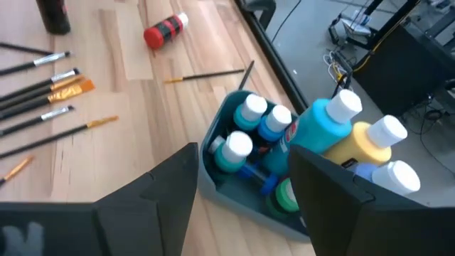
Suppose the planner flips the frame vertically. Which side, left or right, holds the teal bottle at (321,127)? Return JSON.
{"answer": "right"}
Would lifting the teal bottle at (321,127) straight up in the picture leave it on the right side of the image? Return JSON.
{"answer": "yes"}
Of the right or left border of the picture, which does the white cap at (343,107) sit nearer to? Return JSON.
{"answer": "right"}
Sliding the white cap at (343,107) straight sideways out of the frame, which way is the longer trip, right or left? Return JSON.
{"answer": "left"}
